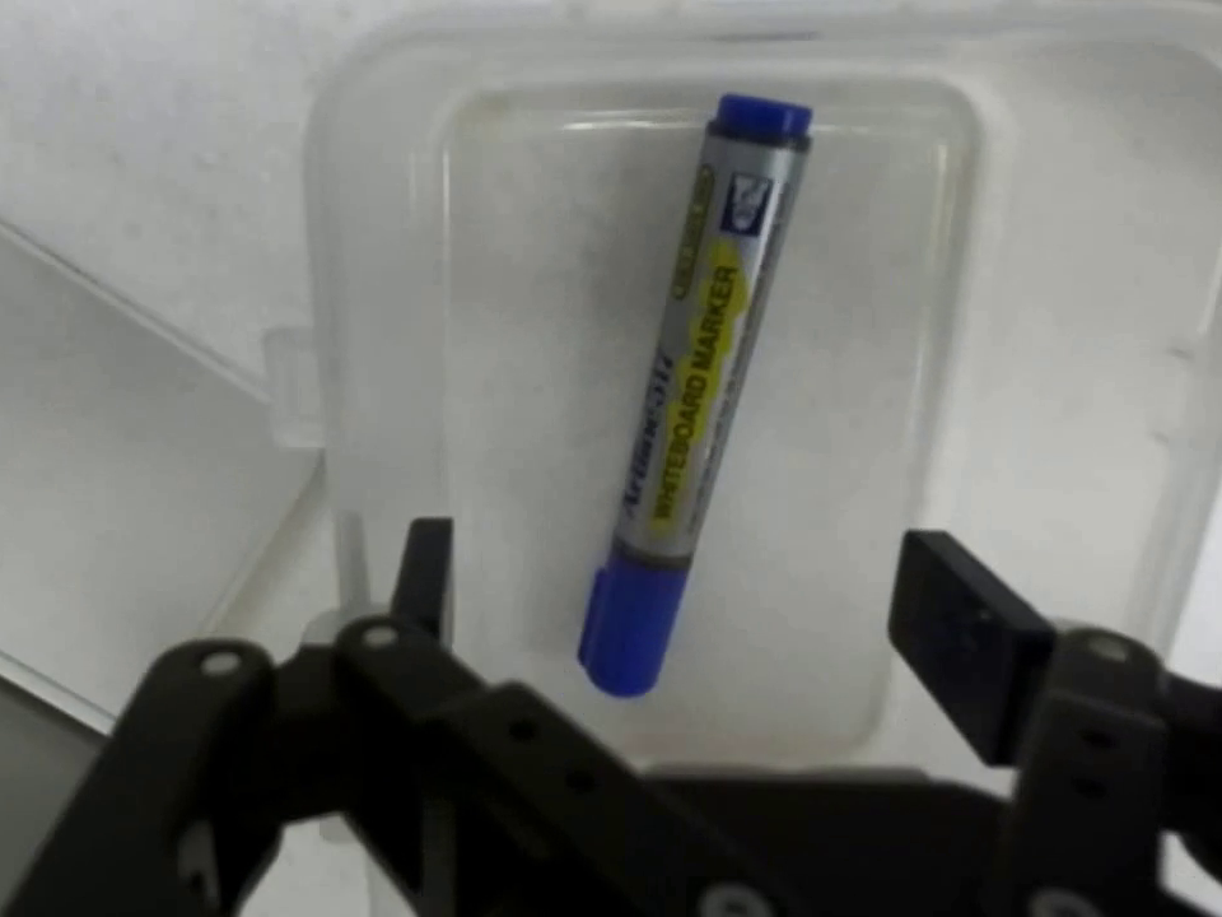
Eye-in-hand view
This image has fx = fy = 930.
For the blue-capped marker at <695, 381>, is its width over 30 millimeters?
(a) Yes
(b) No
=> b
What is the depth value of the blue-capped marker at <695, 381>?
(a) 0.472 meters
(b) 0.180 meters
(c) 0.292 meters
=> b
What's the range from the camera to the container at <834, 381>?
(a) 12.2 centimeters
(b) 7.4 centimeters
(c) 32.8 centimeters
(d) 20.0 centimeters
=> d
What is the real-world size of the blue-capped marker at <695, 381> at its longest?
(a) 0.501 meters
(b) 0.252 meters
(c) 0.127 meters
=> c
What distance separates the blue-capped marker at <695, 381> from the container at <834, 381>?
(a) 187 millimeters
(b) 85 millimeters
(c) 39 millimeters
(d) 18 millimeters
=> c
